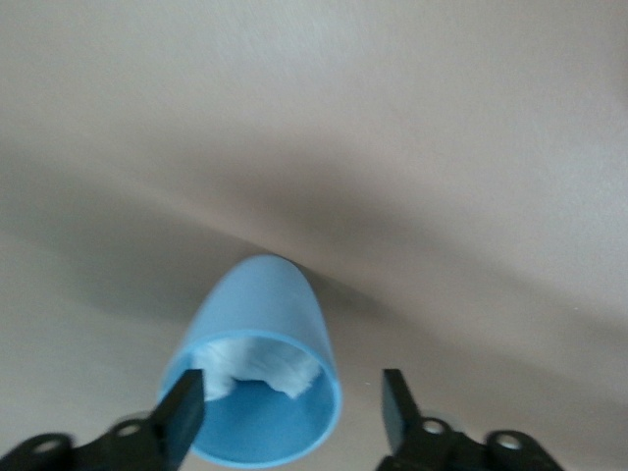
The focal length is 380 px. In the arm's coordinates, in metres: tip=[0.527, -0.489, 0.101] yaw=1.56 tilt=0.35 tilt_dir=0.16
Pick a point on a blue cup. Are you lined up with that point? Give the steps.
Blue cup: at (256, 427)
Going straight down, the gripper lands at: (291, 275)
Gap right in the image ≈ -0.020 m
Gap up in the image ≈ -0.038 m
Image right, in the arm's axes = (cos(yaw), sin(yaw)) = (cos(1.56), sin(1.56)) = (0.011, 1.000)
Image up, in the arm's axes = (-sin(yaw), cos(yaw)) = (-1.000, 0.011)
Move = gap right · image right + gap up · image up = -0.020 · (0.011, 1.000) + (-0.038) · (-1.000, 0.011) = (0.038, -0.020) m
Target = tip + move = (0.527, -0.489) + (0.038, -0.020) = (0.565, -0.509) m
Length of the move = √(0.038² + (-0.020)²) = 0.043 m
Lined up (within 0.02 m)? 0.043 ≥ 0.02, so no
